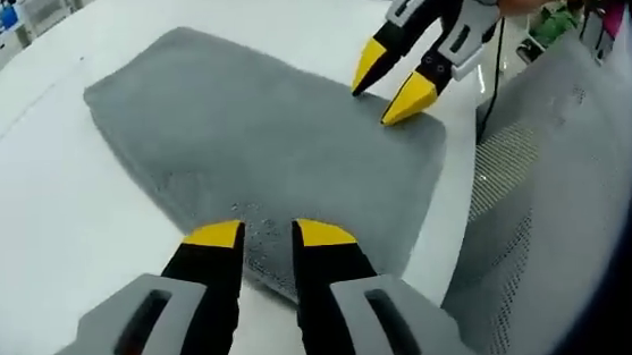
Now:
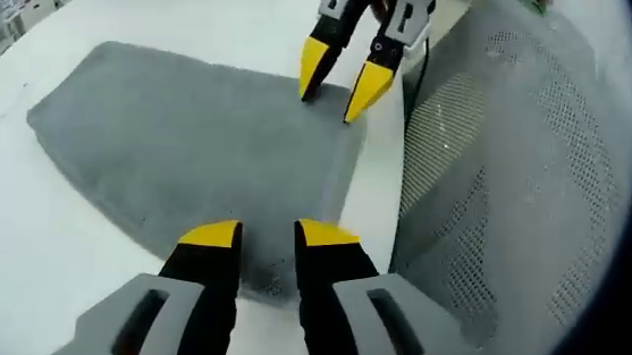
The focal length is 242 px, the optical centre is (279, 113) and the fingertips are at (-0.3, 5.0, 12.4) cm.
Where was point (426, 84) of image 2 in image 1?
[492, 120]
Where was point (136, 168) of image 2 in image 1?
[188, 156]
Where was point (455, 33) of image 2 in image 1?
[527, 74]
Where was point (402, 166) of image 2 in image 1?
[468, 198]
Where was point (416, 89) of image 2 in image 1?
[483, 123]
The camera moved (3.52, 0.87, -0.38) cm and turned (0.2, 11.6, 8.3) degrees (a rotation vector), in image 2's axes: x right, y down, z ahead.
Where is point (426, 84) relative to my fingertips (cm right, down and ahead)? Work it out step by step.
Same point in image 1: (492, 120)
Lens distortion: too large to triangulate
Estimated depth ≈ 22.8 cm
Right of the camera ≈ 16.1 cm
Down from the camera ≈ -3.2 cm
Offset = (right, down, depth) - fingertips = (16.1, -3.2, 22.8) - (-0.3, 5.0, 12.4) = (16.4, -8.2, 10.4) cm
Between the fingers? no
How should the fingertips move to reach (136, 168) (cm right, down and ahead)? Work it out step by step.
Same point in image 1: (188, 156)
Lens distortion: too large to triangulate
Estimated depth ≈ 17.7 cm
Right of the camera ≈ -12.2 cm
Down from the camera ≈ 4.7 cm
Offset = (right, down, depth) - fingertips = (-12.2, 4.7, 17.7) - (-0.3, 5.0, 12.4) = (-11.9, -0.3, 5.3) cm
Between the fingers? no
